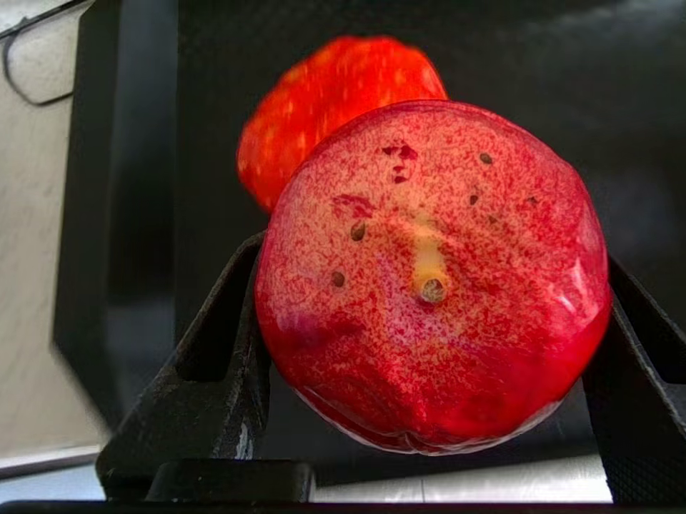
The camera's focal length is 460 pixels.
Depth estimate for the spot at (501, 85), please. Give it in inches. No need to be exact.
8
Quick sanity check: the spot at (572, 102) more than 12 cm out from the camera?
yes
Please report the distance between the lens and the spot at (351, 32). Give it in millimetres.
229
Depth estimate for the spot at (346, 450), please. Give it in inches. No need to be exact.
7
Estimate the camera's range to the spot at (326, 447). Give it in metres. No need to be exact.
0.17
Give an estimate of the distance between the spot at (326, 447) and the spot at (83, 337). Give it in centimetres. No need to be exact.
10
